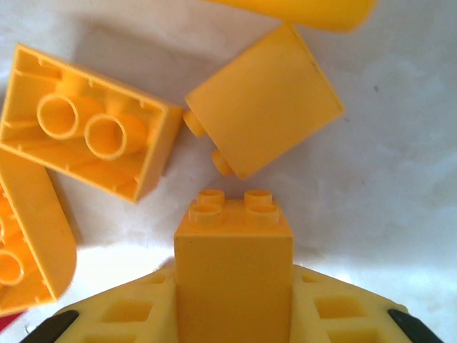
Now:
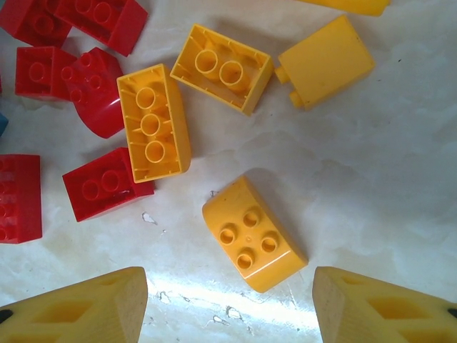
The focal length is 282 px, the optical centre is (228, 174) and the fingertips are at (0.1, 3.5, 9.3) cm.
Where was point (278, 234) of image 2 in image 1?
out of view
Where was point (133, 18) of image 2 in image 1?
out of view
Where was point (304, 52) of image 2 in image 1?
[227, 91]
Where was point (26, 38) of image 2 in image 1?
out of view
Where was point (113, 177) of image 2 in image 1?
out of view
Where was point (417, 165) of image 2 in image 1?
[403, 240]
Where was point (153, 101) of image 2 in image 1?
out of view
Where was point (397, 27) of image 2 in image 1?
[371, 34]
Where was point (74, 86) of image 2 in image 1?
out of view
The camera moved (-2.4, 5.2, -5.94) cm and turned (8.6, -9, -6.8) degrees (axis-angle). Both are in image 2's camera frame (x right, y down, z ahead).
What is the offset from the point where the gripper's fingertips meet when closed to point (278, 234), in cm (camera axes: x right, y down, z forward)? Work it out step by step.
In image 1: out of view, so can't triangulate
Depth by eye: about 14.7 cm
Right of the camera = (x - centre x) * depth / focal length = (278 - 228) * 14.7 / 282 = 2.6 cm
Down from the camera = (y - centre y) * depth / focal length = (234 - 174) * 14.7 / 282 = 3.1 cm
Offset = (right, down, depth) - fingertips = (2.6, 3.1, 14.7) - (0.1, 3.5, 9.3) = (2.5, -0.4, 5.4) cm
Would the fingertips close on that exact spot? no
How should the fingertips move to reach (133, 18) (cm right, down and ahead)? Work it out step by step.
In image 1: out of view, so can't triangulate
Depth by eye: about 17.2 cm
Right of the camera: about -5.9 cm
Down from the camera: about -9.7 cm
Offset = (right, down, depth) - fingertips = (-5.9, -9.7, 17.2) - (0.1, 3.5, 9.3) = (-6.0, -13.2, 7.9) cm
Would the fingertips close on that exact spot? no
